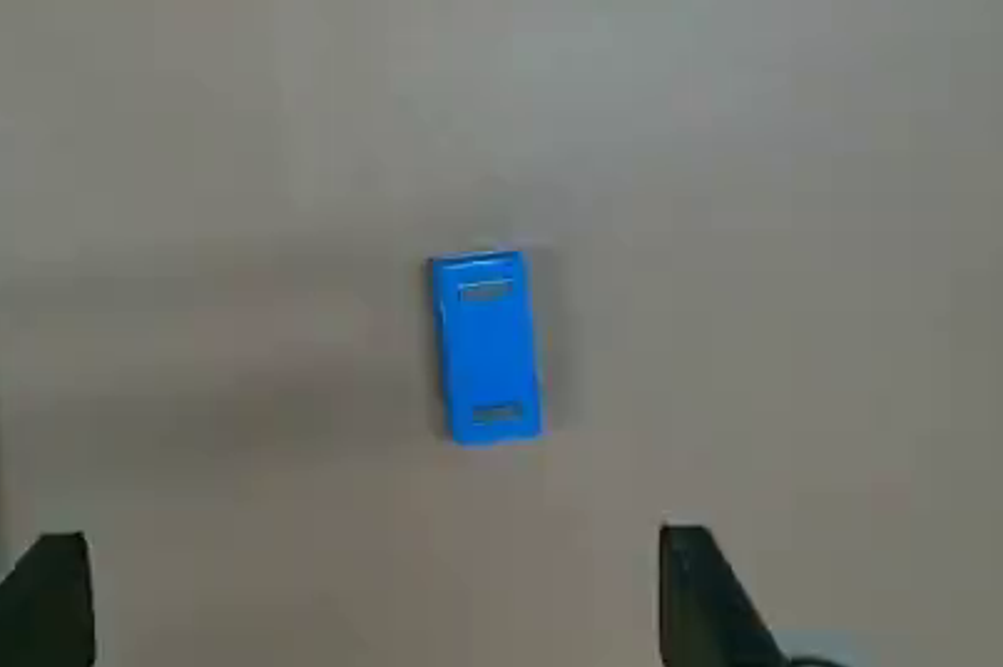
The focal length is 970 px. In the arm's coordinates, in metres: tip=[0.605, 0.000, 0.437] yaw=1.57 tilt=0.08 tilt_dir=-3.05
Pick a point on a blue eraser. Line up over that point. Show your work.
Blue eraser: pixel (479, 289)
Where the gripper would land: (430, 258)
Error right in the picture ≈ 0.028 m
Error up in the picture ≈ -0.014 m
Picture right, in the arm's axes = (cos(yaw), sin(yaw)) = (cos(1.57), sin(1.57)) = (0.001, 1.000)
Picture up, in the arm's axes = (-sin(yaw), cos(yaw)) = (-1.000, 0.001)
Move = error right × picture right + error up × picture up = 0.028 × (0.001, 1.000) + (-0.014) × (-1.000, 0.001) = (0.014, 0.028) m
Goal = tip + move = (0.605, 0.000) + (0.014, 0.028) = (0.619, 0.028) m
Distance to move = √(0.014² + 0.028²) = 0.031 m
Already lined up (within 0.02 m)? 0.031 ≥ 0.02, so no
